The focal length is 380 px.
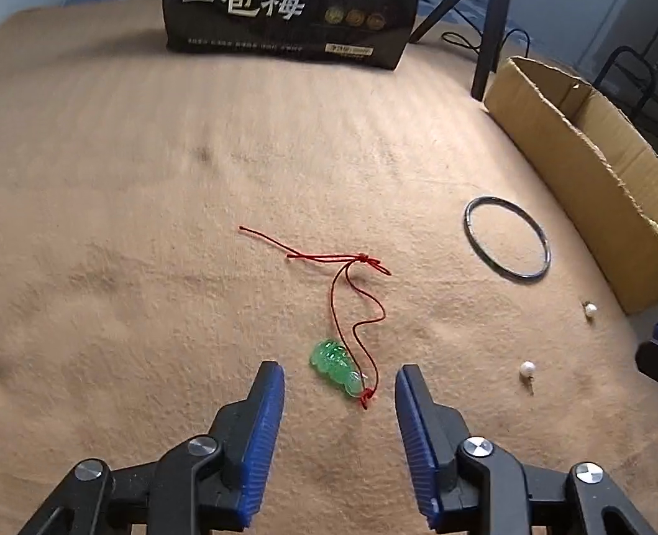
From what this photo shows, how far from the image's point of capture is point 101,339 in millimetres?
154

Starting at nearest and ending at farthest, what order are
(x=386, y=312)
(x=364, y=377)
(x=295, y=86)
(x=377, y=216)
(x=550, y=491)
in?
(x=550, y=491), (x=364, y=377), (x=386, y=312), (x=377, y=216), (x=295, y=86)

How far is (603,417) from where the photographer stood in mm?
180

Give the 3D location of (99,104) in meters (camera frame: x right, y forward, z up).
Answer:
(-0.180, 0.242, 0.129)

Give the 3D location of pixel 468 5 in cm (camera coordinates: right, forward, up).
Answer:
(33.7, 73.1, 64.2)

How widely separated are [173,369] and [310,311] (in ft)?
0.23

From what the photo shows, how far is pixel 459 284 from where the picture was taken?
212mm

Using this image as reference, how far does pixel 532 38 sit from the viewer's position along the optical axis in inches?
62.83

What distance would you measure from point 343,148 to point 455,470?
0.23 metres

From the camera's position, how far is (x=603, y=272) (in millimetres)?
247

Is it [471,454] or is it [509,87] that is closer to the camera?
[471,454]

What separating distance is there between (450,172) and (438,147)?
0.03 m

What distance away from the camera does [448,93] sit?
352 mm

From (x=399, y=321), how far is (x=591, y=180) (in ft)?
0.65

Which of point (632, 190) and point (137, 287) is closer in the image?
point (137, 287)

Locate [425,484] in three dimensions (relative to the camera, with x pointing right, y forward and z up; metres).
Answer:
(0.021, 0.073, -0.048)

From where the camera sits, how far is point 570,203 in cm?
26.9

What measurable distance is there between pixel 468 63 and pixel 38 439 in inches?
21.84

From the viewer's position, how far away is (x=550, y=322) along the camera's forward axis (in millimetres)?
211

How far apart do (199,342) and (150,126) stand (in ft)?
0.54

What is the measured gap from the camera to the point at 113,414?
0.14 m

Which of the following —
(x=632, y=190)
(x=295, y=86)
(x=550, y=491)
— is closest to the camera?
(x=550, y=491)
